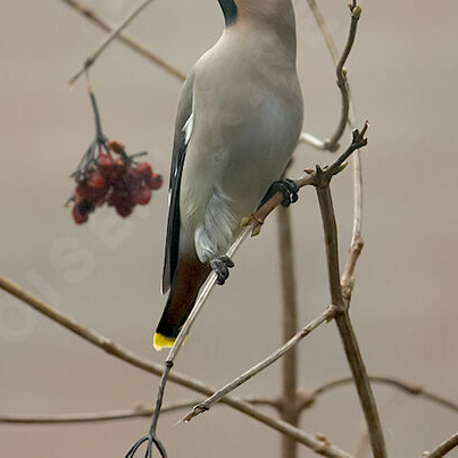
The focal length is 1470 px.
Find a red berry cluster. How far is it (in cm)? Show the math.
Position in the image: (113, 183)
Endpoints: (71, 199), (159, 174)
Span in the image = sqrt((159 - 71)^2 + (199 - 174)^2) = 91 px
Physical span: about 4.6 cm
Distance from the camera = focal length * physical span / span in the image = 1470 * 4.6 / 91 = 74.3 cm
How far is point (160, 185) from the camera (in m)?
0.743
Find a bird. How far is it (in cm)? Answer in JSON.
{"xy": [231, 132], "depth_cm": 63.3}
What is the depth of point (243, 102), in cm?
62.2
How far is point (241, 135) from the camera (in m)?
0.629
